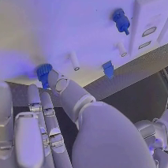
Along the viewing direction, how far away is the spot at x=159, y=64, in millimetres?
411 mm.

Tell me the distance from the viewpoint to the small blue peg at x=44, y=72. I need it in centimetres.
12.9 cm.

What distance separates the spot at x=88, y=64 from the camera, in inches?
7.6 in.

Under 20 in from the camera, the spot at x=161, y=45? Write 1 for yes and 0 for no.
1

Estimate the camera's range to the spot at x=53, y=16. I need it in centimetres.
8.4 cm.

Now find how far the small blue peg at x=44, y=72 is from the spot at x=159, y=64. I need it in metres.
0.479 m.

